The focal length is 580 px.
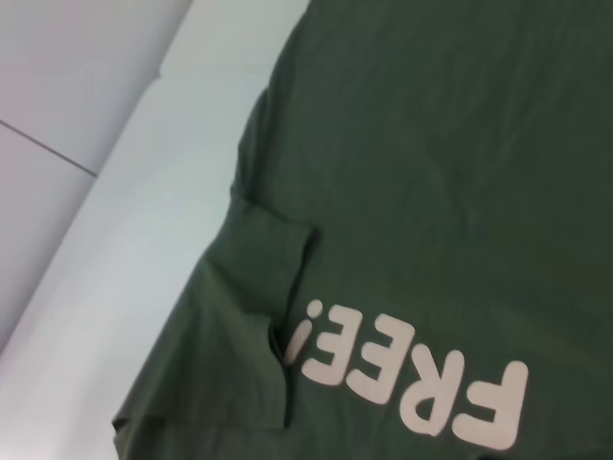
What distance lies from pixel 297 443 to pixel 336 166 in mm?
216

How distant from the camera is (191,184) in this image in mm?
626

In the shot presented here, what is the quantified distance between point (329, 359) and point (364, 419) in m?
0.051

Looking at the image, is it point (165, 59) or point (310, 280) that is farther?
point (165, 59)

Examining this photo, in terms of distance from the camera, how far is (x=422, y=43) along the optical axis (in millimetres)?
473

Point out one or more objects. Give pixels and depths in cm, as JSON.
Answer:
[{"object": "shirt", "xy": [460, 145], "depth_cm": 40.1}, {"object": "folded sleeve", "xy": [260, 287], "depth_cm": 46.3}]

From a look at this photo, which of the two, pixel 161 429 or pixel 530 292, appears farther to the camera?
pixel 161 429

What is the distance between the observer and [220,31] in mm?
744

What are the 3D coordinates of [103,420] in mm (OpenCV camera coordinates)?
(-192, 173, 541)

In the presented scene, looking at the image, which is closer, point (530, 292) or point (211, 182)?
point (530, 292)

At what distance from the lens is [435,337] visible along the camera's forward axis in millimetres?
349

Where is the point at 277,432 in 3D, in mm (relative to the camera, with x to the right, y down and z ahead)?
(-24, 135, 395)

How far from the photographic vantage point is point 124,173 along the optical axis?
746 mm

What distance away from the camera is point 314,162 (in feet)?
1.627

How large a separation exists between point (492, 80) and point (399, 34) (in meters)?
0.121

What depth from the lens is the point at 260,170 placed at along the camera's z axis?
0.538 meters

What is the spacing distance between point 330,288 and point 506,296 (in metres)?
0.131

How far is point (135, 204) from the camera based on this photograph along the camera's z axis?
69.0 centimetres
